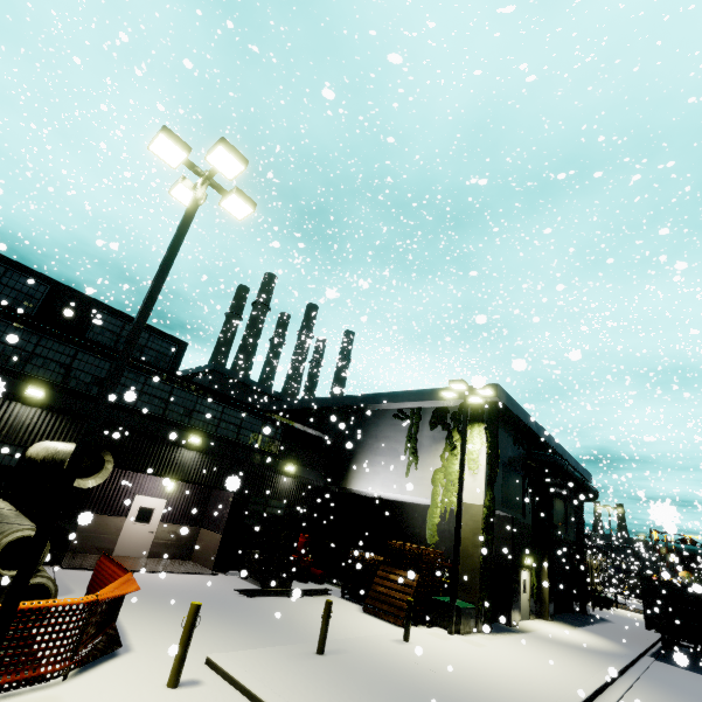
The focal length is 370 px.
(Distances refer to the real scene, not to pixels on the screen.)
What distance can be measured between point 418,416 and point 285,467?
810 centimetres

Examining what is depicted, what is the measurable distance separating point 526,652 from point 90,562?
16553mm

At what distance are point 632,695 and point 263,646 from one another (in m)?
12.3

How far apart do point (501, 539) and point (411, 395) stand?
8.74 meters

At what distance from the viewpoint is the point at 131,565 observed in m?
14.5

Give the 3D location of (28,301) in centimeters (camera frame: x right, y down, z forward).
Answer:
(-1362, -200, 1565)

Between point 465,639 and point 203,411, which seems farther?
point 203,411

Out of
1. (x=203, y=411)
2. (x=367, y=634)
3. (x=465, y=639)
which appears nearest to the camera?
(x=367, y=634)

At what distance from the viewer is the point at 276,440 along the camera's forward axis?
20.5m

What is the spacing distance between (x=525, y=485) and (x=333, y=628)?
15.8 metres

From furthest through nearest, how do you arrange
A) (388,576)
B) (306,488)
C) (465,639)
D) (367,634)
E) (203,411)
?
(306,488)
(203,411)
(388,576)
(465,639)
(367,634)

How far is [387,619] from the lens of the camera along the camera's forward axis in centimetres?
1427

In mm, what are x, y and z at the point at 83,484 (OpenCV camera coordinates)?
(-6810, 3435, 9336)

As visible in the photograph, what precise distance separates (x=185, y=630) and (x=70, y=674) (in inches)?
74.4

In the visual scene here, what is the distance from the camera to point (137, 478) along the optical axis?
16705 mm

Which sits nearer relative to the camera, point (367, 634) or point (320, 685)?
point (320, 685)

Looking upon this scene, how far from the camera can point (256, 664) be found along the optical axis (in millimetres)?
7911

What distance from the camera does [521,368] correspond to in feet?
15.1

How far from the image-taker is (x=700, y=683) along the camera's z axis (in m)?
15.5

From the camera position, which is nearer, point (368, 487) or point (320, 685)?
point (320, 685)

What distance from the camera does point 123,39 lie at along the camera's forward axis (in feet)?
21.4

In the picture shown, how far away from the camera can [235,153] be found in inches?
313

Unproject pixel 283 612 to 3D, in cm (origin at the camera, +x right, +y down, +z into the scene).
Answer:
(-236, 916, 1274)
